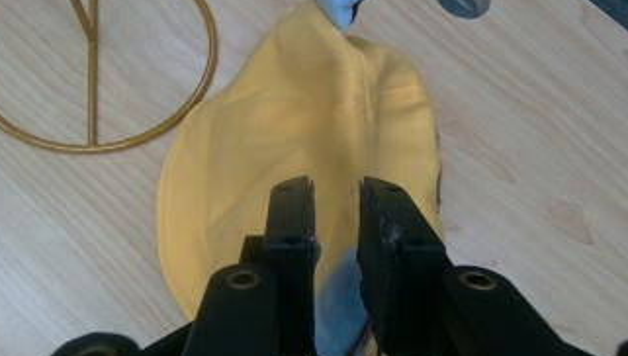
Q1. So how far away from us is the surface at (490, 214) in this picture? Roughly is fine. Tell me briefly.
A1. Roughly 296 mm from the viewpoint.

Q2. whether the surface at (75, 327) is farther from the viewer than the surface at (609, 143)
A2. No.

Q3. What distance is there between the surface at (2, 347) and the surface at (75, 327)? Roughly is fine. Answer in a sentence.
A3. That's roughly 36 mm.

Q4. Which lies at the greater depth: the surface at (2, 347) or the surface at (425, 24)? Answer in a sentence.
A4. The surface at (425, 24) sits farther back.

